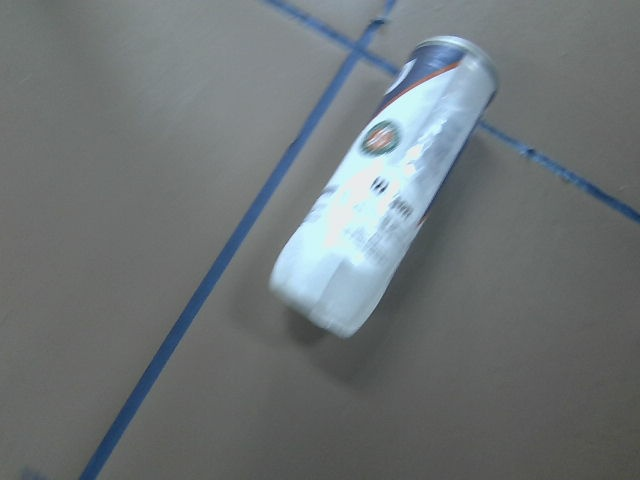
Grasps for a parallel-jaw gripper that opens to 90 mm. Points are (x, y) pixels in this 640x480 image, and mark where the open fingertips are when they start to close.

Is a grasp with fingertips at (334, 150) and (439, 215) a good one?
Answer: Yes

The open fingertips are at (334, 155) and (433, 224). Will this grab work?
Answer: Yes

